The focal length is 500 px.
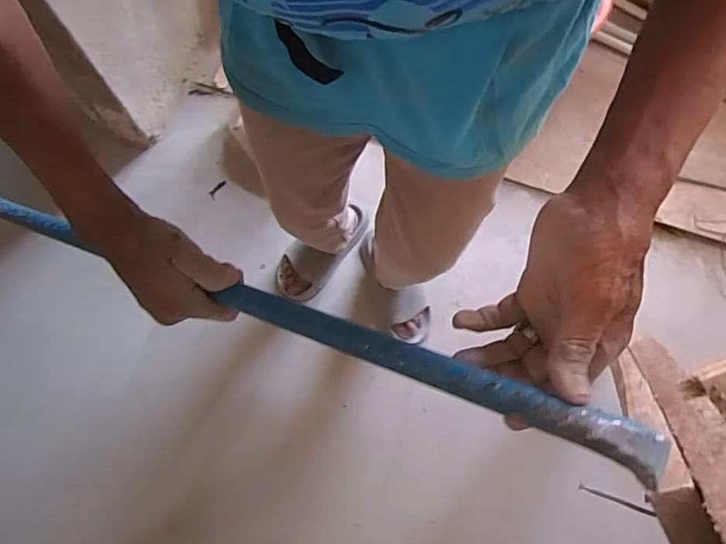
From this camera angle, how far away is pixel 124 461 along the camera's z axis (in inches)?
41.79

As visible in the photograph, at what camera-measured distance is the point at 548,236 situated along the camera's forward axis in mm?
331

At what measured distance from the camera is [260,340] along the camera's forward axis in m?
1.099

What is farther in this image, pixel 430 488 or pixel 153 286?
pixel 430 488

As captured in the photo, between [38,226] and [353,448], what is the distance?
77.7 cm

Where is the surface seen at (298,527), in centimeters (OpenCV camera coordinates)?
(-13.3, 52.9, 102.8)

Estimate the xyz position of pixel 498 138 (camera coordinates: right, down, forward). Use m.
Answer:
(0.132, -0.130, 0.490)

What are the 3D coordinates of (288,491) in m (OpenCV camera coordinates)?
(-0.158, 0.465, 1.047)

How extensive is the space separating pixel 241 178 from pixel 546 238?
1022mm

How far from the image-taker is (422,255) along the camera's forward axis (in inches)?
26.82

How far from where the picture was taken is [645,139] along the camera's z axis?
298mm

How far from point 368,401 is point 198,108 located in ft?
2.777

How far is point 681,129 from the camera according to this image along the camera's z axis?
11.58 inches

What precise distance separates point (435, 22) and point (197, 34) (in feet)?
3.687

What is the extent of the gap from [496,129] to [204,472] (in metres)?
0.892

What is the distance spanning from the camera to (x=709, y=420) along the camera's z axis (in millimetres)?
392

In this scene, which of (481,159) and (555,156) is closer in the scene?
(481,159)

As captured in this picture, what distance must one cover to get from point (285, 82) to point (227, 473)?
851 mm

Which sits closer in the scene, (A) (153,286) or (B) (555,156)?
(A) (153,286)

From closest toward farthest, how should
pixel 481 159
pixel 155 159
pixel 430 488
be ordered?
pixel 481 159
pixel 430 488
pixel 155 159

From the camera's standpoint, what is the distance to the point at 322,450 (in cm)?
108.0

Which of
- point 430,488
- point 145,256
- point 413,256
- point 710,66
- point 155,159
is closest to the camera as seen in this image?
point 710,66

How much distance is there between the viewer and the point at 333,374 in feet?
3.679
